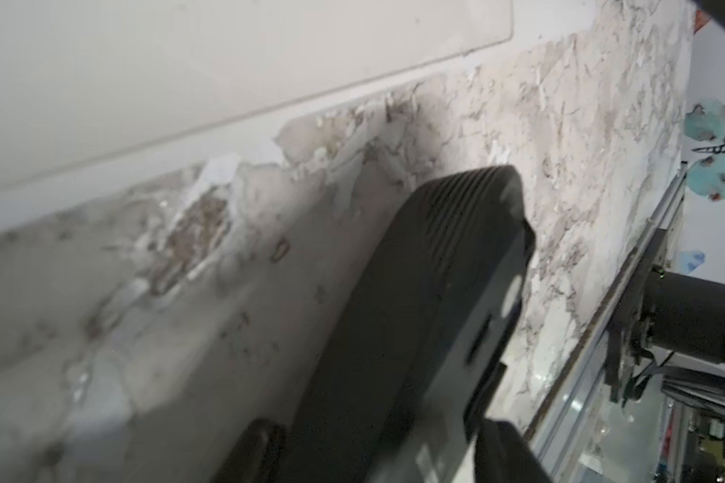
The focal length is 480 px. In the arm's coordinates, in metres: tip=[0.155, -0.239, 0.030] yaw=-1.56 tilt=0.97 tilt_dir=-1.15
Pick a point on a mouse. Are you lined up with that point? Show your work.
Mouse: at (427, 298)
Spot straight below the gripper: (379, 441)
Offset right in the image: about 0.002 m
Offset up in the image: about 0.029 m
Image right, in the arm's axes = (cos(yaw), sin(yaw)) = (cos(-1.56), sin(-1.56)) = (0.011, -1.000)
Image up, in the arm's axes = (-sin(yaw), cos(yaw)) = (1.000, 0.011)
Move = offset right * image right + offset up * image up = 0.002 * (0.011, -1.000) + 0.029 * (1.000, 0.011) = (0.029, -0.002) m
Target = tip + move = (0.155, -0.239) + (0.029, -0.002) = (0.184, -0.241) m
Length of the move = sqrt(0.029^2 + (-0.002)^2) = 0.029 m
Lined up (within 0.02 m)? 0.029 >= 0.02, so no
